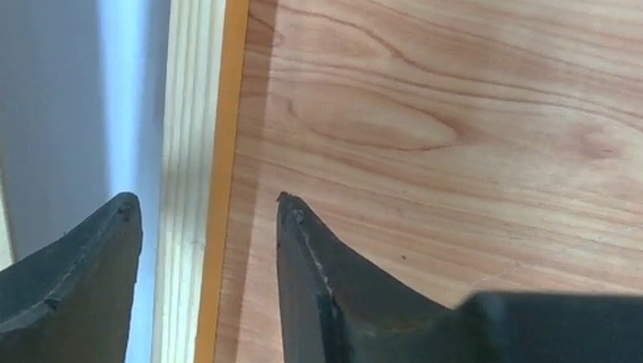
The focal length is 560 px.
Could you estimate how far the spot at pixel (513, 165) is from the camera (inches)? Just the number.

5.9

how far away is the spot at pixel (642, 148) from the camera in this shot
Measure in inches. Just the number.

5.7

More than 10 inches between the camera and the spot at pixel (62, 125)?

no

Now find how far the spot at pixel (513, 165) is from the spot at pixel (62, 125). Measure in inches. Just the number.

5.2

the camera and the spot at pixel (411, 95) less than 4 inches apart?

no

